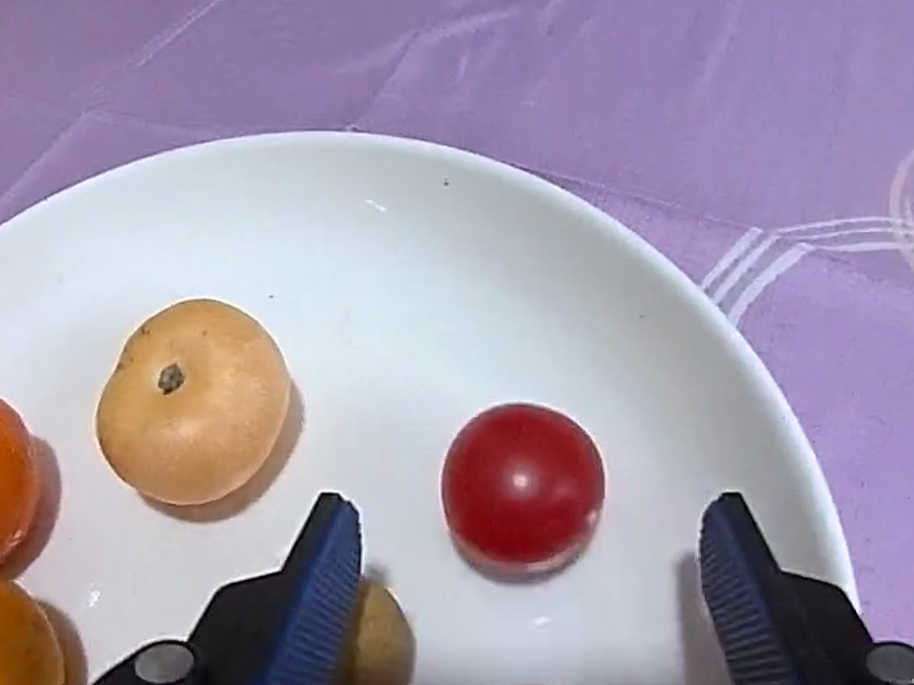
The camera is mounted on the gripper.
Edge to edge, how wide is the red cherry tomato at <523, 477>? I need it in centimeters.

The red cherry tomato at <523, 477>: about 3.0 cm.

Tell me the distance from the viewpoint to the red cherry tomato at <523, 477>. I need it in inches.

Around 5.4 in.

